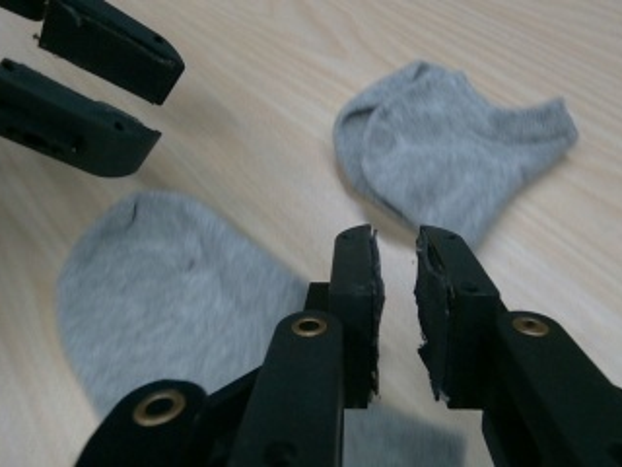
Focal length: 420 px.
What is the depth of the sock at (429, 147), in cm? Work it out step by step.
Physical size ≈ 8.4 cm
Opposite edges: (338, 122), (534, 177)
Apparent size = √((534 - 338)² + (177 - 122)²) = 204 px
Depth = focal length × physical size / apparent size = 420 × 8.4 / 204 = 17.3 cm
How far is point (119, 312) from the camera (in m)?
0.152
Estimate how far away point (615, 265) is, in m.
0.159
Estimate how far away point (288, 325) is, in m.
0.068
